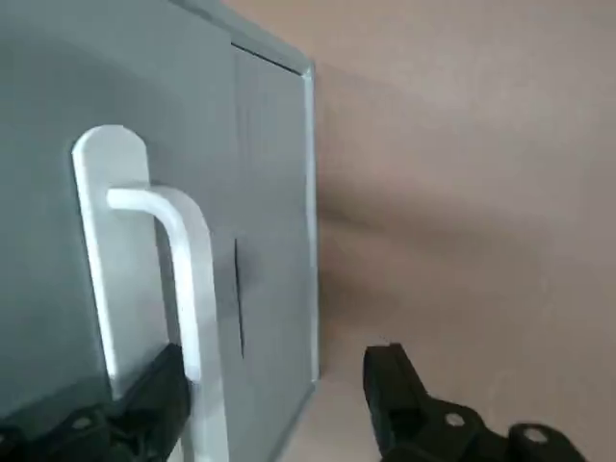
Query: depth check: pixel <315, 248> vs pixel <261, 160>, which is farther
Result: pixel <315, 248>
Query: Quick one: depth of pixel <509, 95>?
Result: 11.9in
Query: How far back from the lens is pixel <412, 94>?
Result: 12.9in
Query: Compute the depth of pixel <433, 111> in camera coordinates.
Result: 12.8in
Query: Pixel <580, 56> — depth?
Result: 11.1in
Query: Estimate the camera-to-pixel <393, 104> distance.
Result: 13.2in
